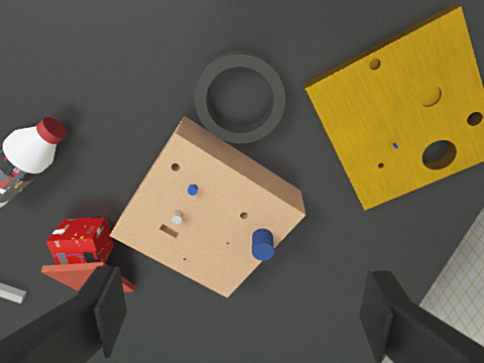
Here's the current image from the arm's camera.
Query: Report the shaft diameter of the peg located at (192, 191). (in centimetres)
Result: 1.1
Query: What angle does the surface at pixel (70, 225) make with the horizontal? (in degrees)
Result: 90
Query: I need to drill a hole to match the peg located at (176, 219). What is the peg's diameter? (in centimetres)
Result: 1.1
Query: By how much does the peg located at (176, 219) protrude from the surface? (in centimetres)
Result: 1.3
